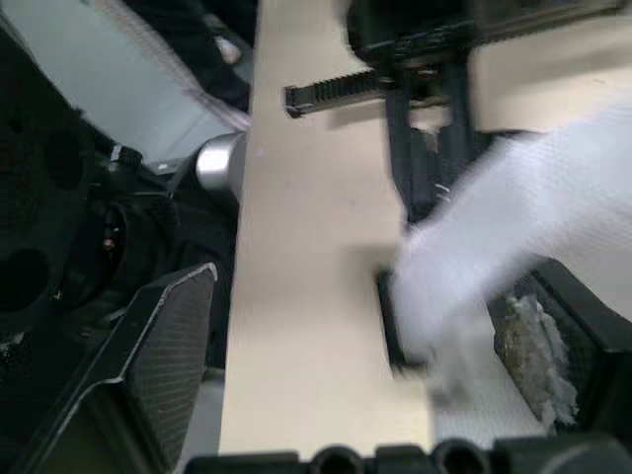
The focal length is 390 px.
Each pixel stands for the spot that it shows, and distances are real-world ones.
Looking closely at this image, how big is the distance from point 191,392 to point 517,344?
0.07 meters

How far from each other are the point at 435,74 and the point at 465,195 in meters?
0.07

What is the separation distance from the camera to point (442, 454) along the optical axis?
2.16 inches

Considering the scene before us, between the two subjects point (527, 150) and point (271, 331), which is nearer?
point (527, 150)

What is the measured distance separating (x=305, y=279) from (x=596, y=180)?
5.50 inches

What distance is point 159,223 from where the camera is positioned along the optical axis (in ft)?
1.01

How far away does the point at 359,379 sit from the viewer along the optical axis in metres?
0.17

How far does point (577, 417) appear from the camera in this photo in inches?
2.63

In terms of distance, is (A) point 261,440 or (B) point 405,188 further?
(A) point 261,440

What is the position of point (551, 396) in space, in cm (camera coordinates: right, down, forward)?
(4.5, 2.9, 7.3)

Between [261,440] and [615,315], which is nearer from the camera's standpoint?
[615,315]

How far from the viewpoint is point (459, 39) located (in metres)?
0.12

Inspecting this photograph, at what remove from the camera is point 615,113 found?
0.07 m

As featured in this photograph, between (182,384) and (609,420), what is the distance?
7.8 centimetres

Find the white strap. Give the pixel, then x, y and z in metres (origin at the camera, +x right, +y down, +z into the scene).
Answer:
(494,213), at (0.036, -0.006, 0.079)

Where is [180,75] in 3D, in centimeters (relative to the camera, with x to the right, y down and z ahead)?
(-28.4, -34.6, 79.5)

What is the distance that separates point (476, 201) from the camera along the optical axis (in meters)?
0.08

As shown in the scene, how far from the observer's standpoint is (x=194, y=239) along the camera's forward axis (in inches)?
12.63
